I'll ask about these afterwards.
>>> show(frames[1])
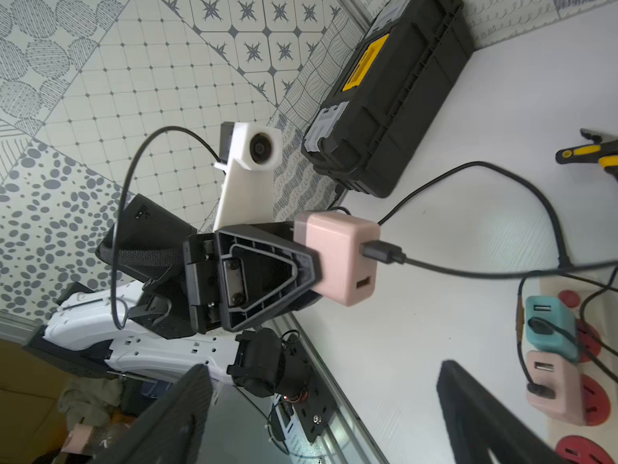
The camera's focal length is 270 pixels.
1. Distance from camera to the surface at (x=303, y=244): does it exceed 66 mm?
yep
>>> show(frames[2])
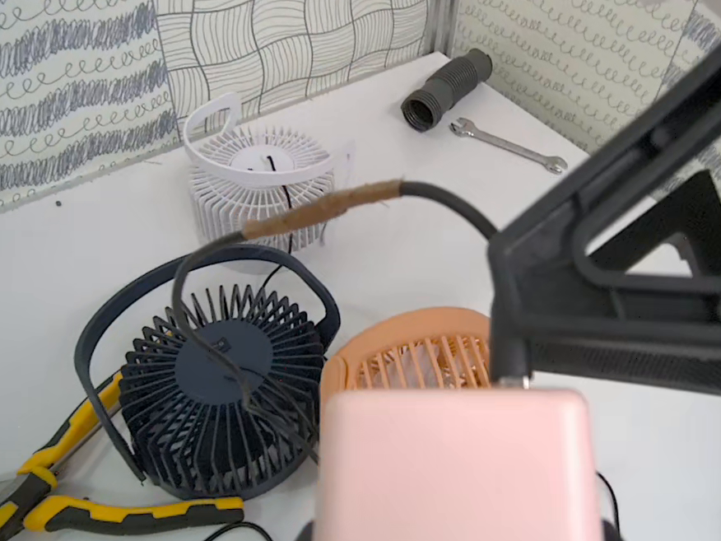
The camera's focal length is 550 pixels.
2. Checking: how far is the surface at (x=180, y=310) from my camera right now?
411 mm
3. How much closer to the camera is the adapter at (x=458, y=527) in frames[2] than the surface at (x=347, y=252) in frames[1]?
55 mm
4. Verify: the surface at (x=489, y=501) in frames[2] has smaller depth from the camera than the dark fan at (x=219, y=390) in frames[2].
yep
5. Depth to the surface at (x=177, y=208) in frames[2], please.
576 mm
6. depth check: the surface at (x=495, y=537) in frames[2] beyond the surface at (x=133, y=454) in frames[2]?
nope
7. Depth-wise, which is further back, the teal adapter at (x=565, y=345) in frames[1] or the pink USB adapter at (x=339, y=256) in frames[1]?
the teal adapter
